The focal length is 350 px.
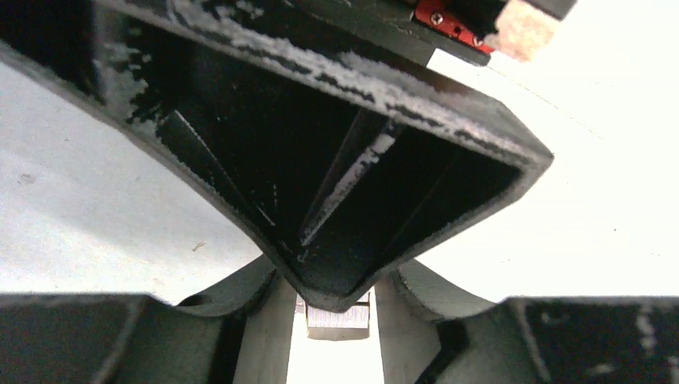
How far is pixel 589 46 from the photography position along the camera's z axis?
126mm

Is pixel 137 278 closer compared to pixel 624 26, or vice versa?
pixel 624 26

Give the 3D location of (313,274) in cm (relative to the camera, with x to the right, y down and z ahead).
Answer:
(-0.8, 2.2, 9.3)

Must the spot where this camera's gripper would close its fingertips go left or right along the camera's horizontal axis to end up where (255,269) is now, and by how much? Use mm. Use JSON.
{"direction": "left", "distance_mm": 22}

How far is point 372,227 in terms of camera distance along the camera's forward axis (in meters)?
0.080

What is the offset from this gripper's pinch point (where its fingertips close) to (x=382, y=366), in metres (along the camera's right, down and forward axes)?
(0.023, 0.071, 0.026)

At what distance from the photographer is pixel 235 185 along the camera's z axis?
2.89 inches

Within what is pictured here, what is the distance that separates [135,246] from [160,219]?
0.020 metres

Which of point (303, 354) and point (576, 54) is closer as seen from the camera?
point (576, 54)

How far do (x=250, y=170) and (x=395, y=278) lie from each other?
0.055 m

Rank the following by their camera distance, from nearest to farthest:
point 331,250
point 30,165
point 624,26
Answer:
1. point 331,250
2. point 624,26
3. point 30,165

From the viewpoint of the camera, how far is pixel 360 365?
176mm

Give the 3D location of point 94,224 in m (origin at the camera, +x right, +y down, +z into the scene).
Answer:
(-0.111, 0.014, 0.154)

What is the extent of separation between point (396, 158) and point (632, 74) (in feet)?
0.403

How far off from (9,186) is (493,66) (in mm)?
208

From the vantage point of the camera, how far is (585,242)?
0.151 meters

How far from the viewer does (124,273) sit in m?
0.162

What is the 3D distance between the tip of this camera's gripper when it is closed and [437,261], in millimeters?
48

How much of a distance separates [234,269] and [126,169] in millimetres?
63

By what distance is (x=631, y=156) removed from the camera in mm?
138

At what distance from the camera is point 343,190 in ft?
0.222

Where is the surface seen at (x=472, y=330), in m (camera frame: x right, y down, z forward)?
(0.018, 0.019, 0.046)

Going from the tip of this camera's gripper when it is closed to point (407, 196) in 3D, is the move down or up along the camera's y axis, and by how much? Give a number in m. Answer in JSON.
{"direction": "up", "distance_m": 0.017}

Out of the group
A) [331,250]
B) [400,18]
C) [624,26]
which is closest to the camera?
[400,18]

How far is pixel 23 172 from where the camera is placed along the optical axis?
147mm

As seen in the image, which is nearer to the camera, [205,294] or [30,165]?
[205,294]
